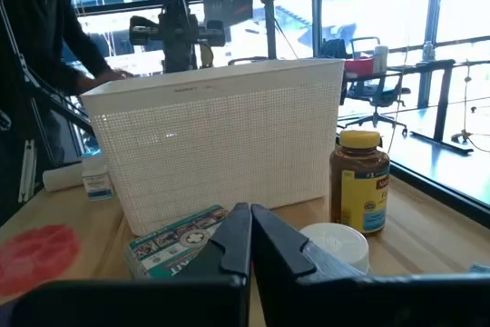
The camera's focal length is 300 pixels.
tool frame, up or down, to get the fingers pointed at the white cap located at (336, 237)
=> Down
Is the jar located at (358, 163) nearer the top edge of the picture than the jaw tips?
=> Yes
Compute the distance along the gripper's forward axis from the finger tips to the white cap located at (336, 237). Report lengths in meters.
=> 0.082 m
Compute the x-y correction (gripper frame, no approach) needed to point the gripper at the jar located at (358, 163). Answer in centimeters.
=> 14.8 cm right, then 6.6 cm down
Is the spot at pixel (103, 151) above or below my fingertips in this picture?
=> Above
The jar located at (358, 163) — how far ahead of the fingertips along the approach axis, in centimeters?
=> 23.4 cm
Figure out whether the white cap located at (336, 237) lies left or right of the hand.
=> Right
